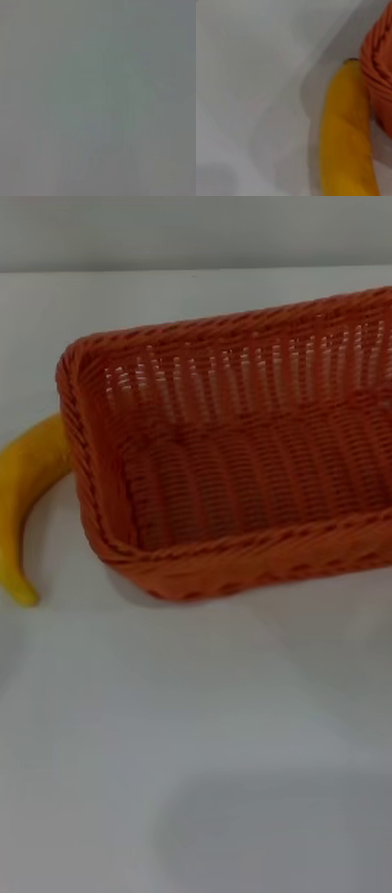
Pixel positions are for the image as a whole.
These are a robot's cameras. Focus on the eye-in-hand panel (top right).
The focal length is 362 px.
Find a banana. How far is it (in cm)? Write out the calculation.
Position in the image: (347, 140)
Edge pixels: (319, 151), (369, 141)
Size in the image = sqrt((369 - 319)^2 + (151 - 141)^2) = 51 px
Real size ≈ 3.9 cm
Depth = focal length * real size / size in the image = 362 * 3.9 / 51 = 27.7 cm
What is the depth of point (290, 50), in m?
0.355
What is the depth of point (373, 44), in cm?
24.4
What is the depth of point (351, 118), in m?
0.281
